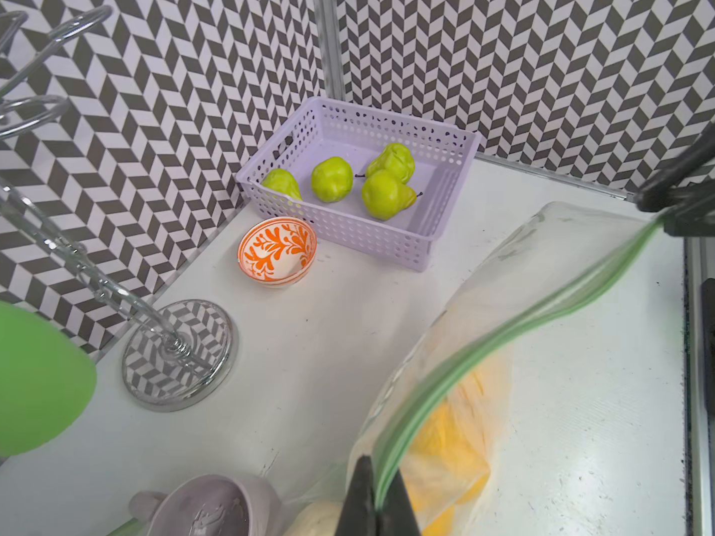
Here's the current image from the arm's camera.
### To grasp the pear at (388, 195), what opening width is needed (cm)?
6.7 cm.

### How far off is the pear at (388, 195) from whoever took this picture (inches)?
20.8 in.

